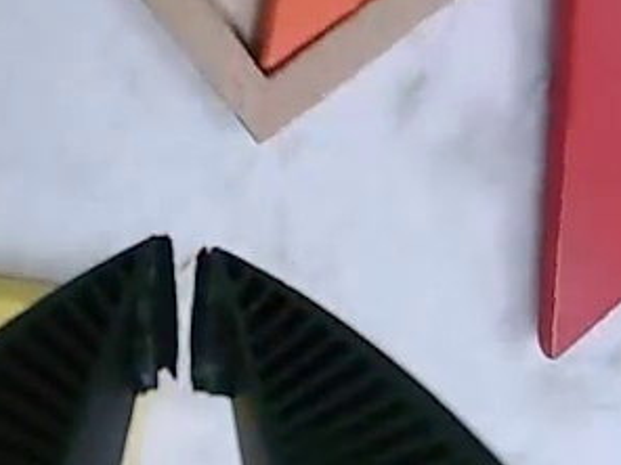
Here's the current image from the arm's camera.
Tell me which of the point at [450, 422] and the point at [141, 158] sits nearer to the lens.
the point at [450, 422]
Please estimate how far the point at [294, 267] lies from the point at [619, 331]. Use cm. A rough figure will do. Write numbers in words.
eight centimetres
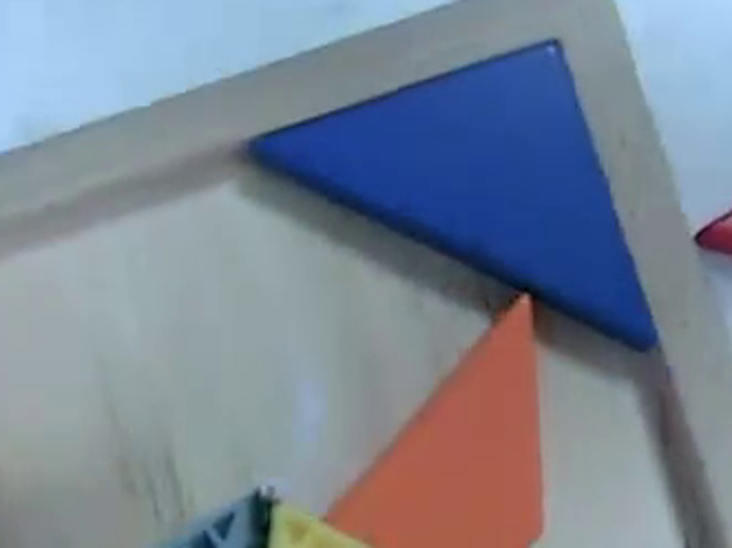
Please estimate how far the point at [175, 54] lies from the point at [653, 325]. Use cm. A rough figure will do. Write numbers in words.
nine centimetres
